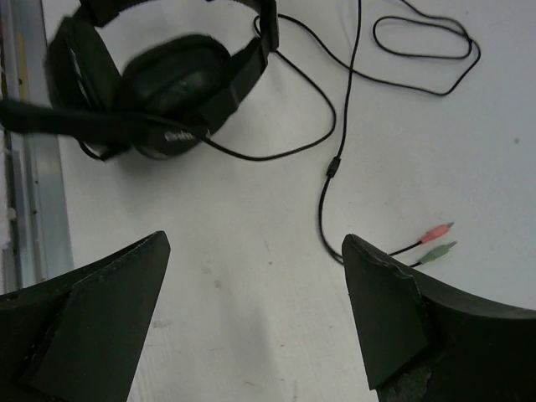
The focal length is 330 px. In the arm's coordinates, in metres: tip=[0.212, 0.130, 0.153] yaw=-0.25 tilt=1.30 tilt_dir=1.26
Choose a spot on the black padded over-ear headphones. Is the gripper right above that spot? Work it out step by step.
Black padded over-ear headphones: pixel (187, 83)
Spot straight below the gripper: (224, 290)
Offset right in the image ≈ -0.042 m
Offset up in the image ≈ 0.112 m
Image right, in the arm's axes = (cos(yaw), sin(yaw)) = (cos(-0.25), sin(-0.25)) = (0.969, -0.247)
Image up, in the arm's axes = (-sin(yaw), cos(yaw)) = (0.247, 0.969)
Move = offset right × image right + offset up × image up = -0.042 × (0.969, -0.247) + 0.112 × (0.247, 0.969) = (-0.013, 0.119) m
Target = tip + move = (0.212, 0.130) + (-0.013, 0.119) = (0.199, 0.249) m
Length of the move = √((-0.013)² + 0.119²) = 0.120 m
Lined up (within 0.02 m)? 0.120 ≥ 0.02, so no
